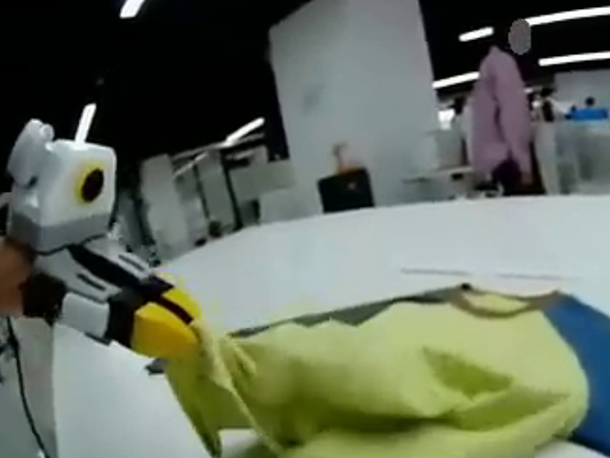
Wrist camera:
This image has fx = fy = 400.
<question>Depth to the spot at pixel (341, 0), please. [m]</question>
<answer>2.852 m</answer>
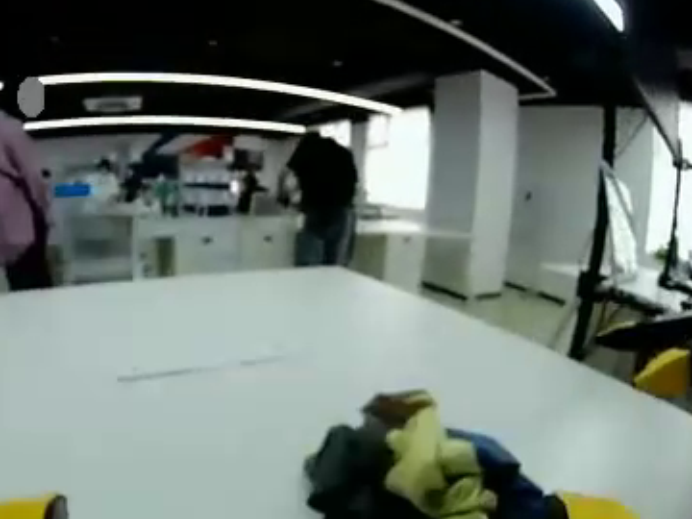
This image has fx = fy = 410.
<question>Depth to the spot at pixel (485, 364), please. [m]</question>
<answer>0.631 m</answer>
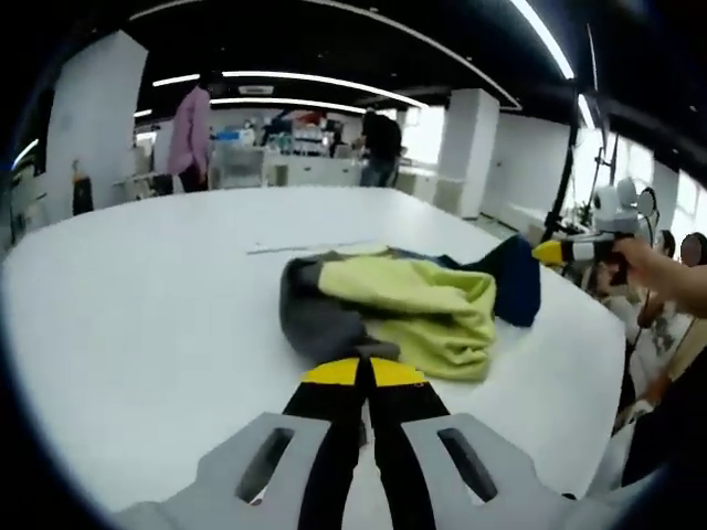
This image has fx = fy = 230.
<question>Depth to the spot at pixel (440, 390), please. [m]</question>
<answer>0.195 m</answer>
